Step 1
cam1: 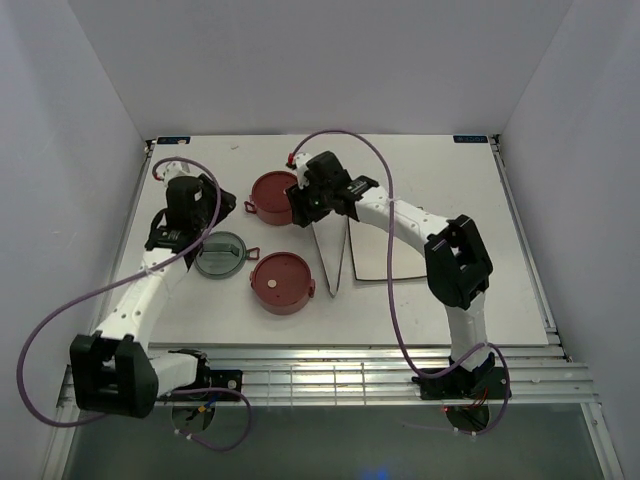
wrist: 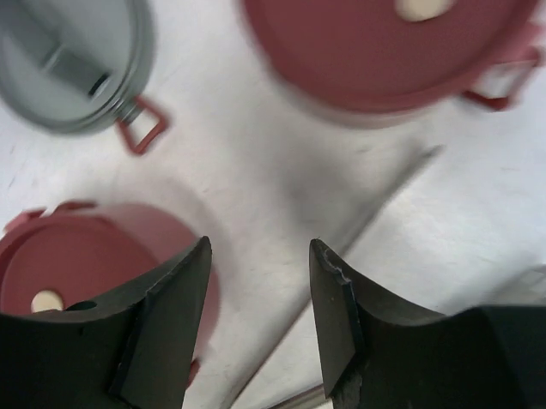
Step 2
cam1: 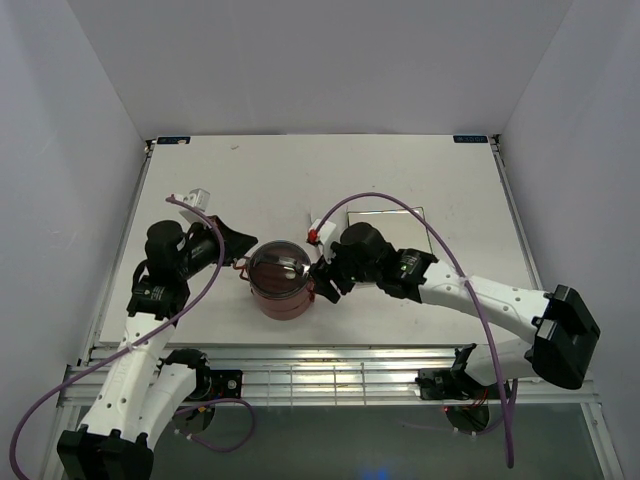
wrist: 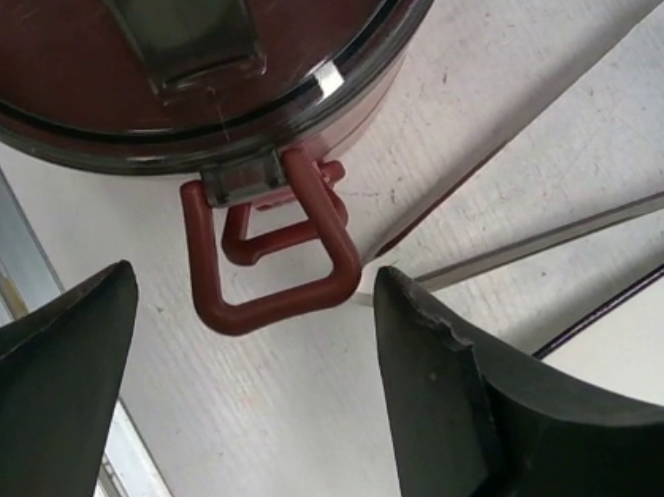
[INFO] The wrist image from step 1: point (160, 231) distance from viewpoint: 9.1 inches
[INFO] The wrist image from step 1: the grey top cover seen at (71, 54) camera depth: 10.4 inches
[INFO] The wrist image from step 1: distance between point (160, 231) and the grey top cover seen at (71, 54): 6.4 inches
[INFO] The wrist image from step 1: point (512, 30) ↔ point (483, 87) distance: 2.9 inches
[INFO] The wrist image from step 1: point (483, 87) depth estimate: 8.4 inches
